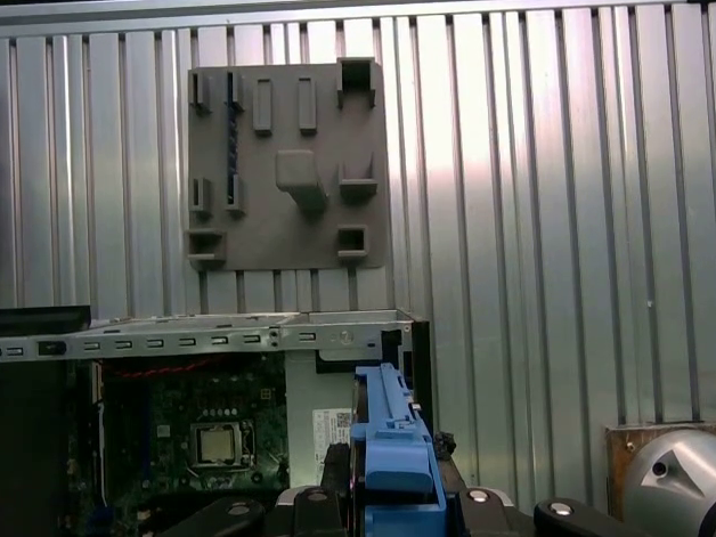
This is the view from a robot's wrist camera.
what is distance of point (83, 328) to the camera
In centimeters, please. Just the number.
33.7
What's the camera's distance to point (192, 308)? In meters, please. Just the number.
0.475
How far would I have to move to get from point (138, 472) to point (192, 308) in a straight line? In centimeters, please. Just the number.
16.6
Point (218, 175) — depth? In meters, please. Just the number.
0.473
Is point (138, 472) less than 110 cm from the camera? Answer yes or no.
Yes.
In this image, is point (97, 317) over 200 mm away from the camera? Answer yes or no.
Yes.
